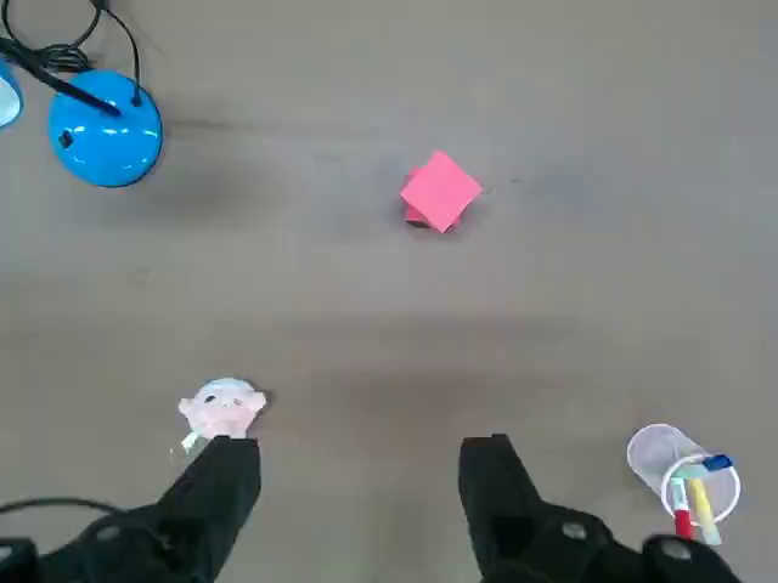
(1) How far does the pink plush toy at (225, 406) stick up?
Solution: Its top is 6.0cm up.
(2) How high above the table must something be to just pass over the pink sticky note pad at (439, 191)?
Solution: It reaches 12.3cm.
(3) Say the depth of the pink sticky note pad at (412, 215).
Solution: 55.2cm.
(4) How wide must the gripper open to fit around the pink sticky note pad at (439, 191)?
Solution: roughly 6.1cm
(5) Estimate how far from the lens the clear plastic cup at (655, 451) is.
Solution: Roughly 61.9cm from the viewpoint.
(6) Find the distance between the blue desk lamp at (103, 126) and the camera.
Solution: That's 57.8cm.
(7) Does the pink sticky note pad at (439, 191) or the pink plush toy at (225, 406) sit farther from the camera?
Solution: The pink plush toy lies farther out.
